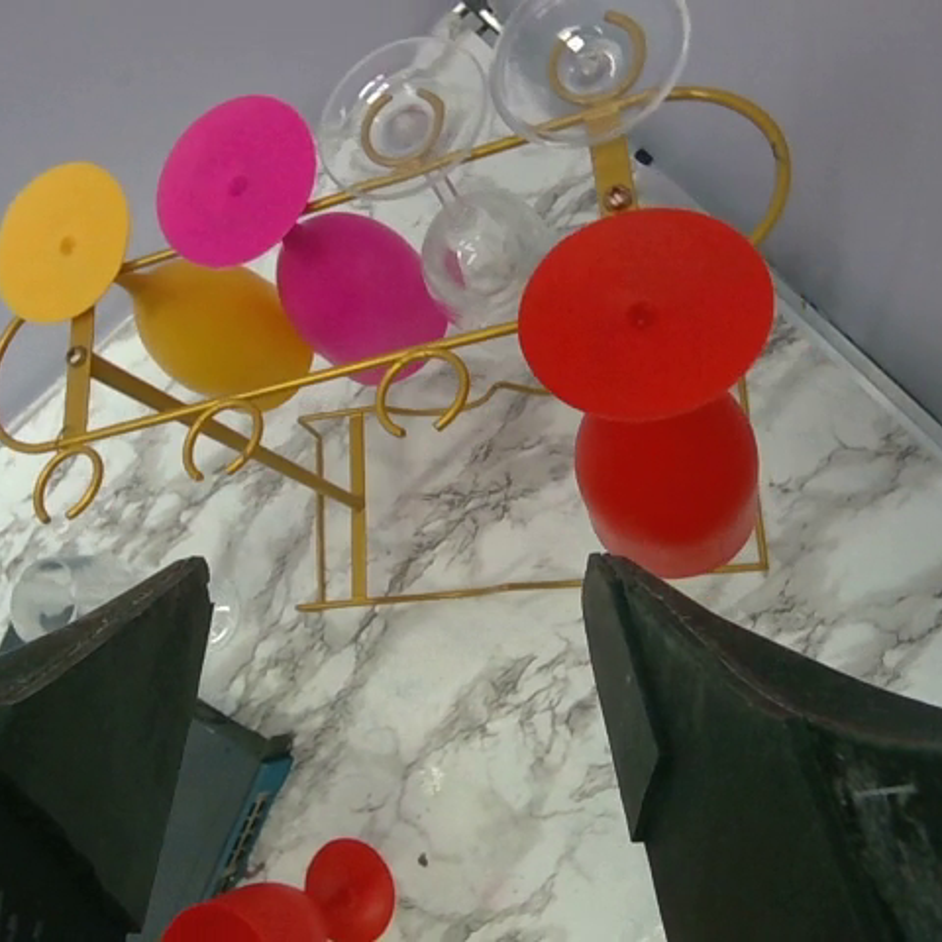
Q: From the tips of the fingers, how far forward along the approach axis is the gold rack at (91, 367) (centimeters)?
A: Roughly 16 centimeters ahead of the tips.
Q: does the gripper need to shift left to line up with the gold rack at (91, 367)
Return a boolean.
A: true
